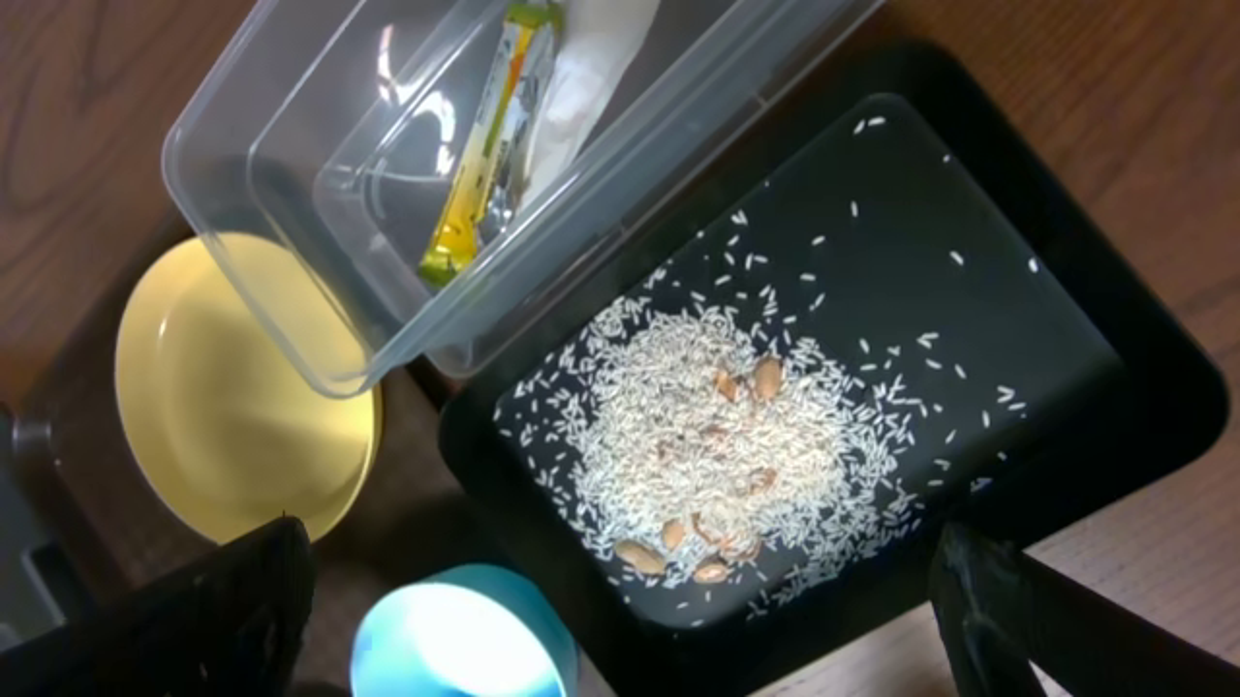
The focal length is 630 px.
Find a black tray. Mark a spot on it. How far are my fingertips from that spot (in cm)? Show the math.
Where the fingertips would meet: at (612, 576), depth ≈ 9.5 cm
Black tray: at (1060, 332), depth ≈ 25.4 cm
Forward = object depth - fingertip depth = 25.4 - 9.5 = 15.9 cm
Right of the fingertips ≈ 18.2 cm
Down from the fingertips ≈ -4.1 cm
Distance = √(forward² + right² + down²) = √(15.9² + 18.2² + (-4.1)²) = 24.5 cm
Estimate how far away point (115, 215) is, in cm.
39.2
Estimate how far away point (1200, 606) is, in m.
0.254
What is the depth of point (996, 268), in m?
0.258
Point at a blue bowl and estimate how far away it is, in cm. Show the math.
Location: (462, 636)
Opposite edges: (359, 631), (568, 631)
Size in pixels = 568 - 359 = 209 px
Real size ≈ 10.8 cm
Distance = focal length · real size / size in pixels = 630 · 10.8 / 209 = 32.6 cm
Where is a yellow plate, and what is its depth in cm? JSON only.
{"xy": [252, 446], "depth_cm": 37.9}
